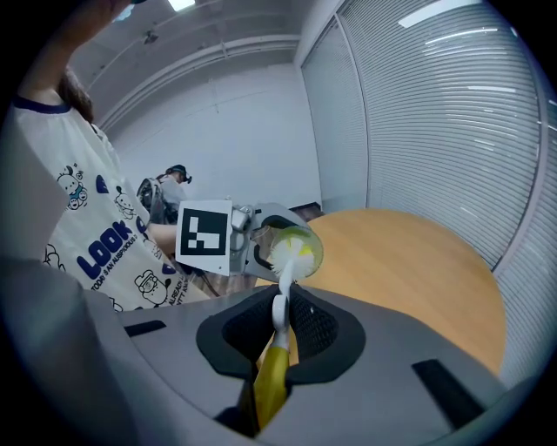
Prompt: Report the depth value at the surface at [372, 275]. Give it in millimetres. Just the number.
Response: 374

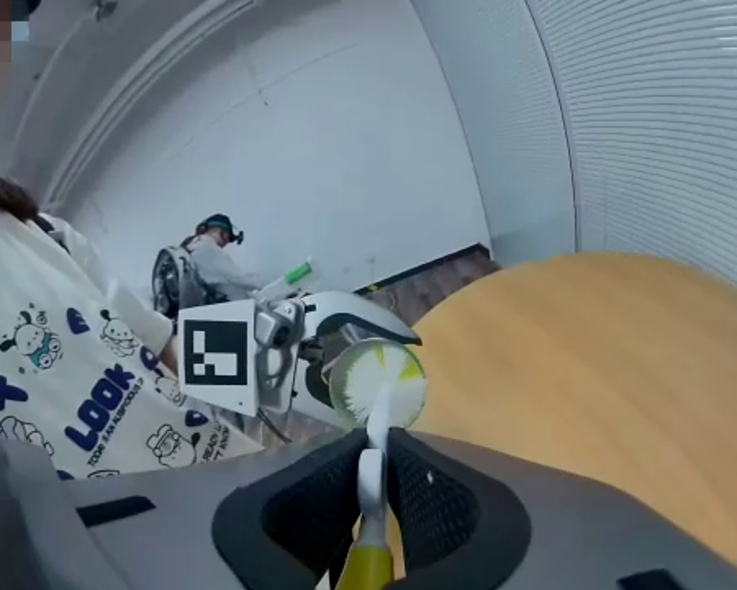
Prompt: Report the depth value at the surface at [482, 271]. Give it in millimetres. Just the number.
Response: 2071

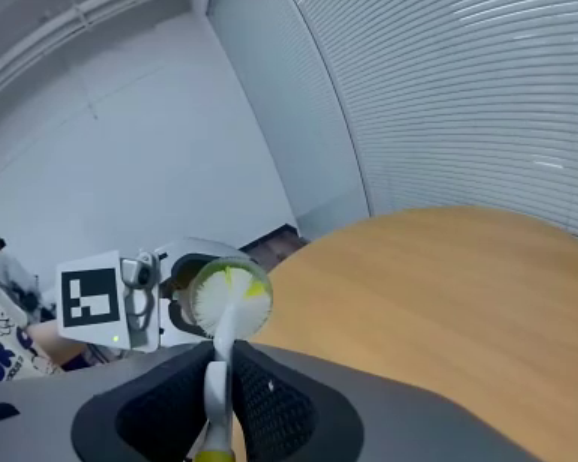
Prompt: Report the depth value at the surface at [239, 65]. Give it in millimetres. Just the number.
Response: 1602

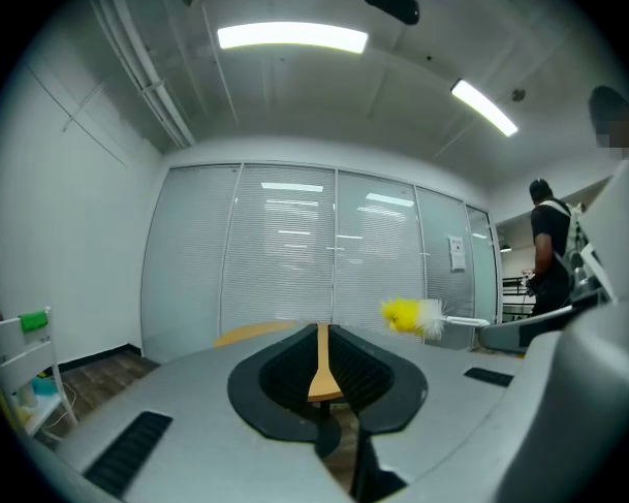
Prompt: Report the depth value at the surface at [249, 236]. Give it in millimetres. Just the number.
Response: 1453

